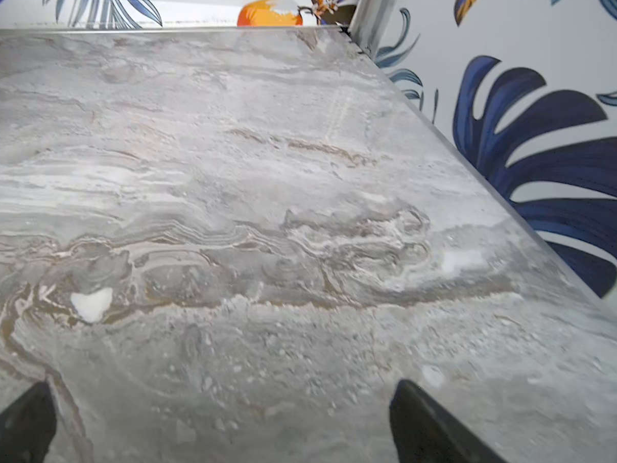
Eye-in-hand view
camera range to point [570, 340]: 24.9 cm
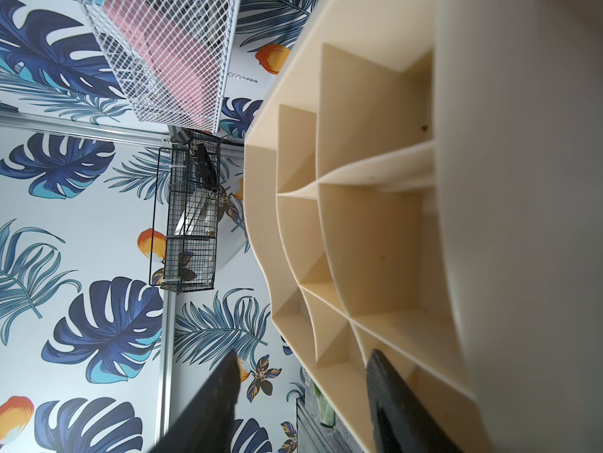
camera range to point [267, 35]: 39.8 cm
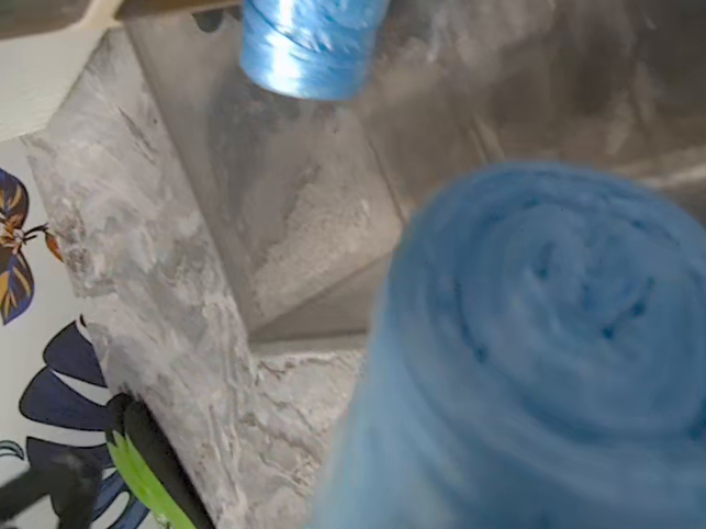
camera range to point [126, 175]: 50.1 cm
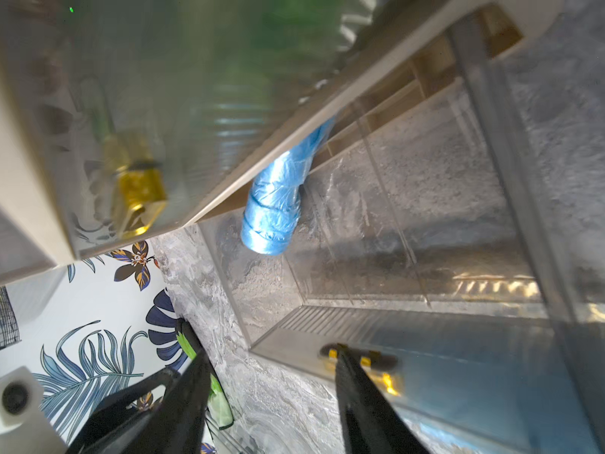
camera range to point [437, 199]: 14.8 cm
